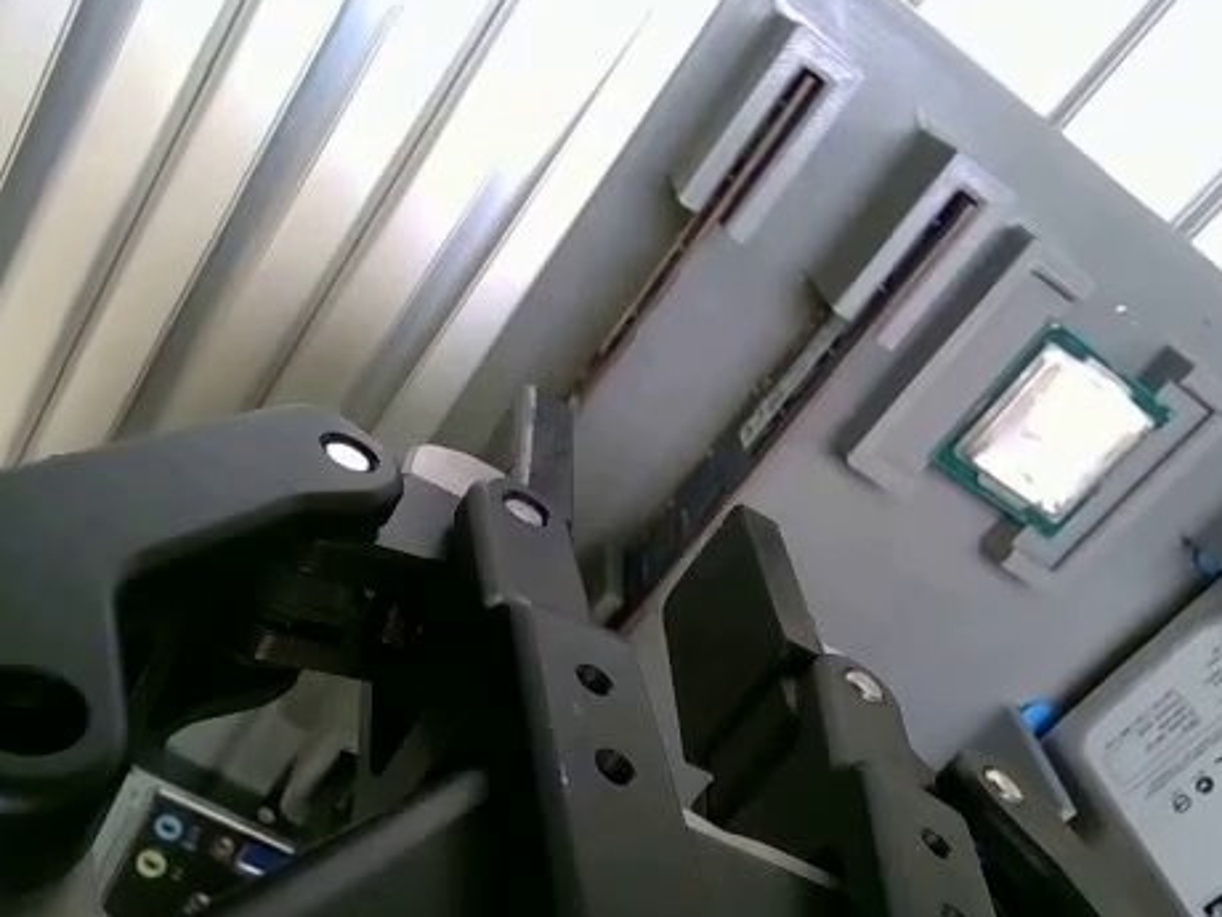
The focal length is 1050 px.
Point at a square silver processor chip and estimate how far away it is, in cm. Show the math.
Pixel: (1069, 418)
Edge pixels: (1005, 491), (1111, 372)
Apparent size = √((1111 − 1005)² + (491 − 372)²) = 159 px
Physical size ≈ 3.2 cm
Distance from the camera = focal length × physical size ÷ apparent size = 1050 × 3.2 ÷ 159 = 21.1 cm
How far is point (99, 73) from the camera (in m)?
0.203
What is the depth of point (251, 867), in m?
0.272
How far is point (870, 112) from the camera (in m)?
0.201
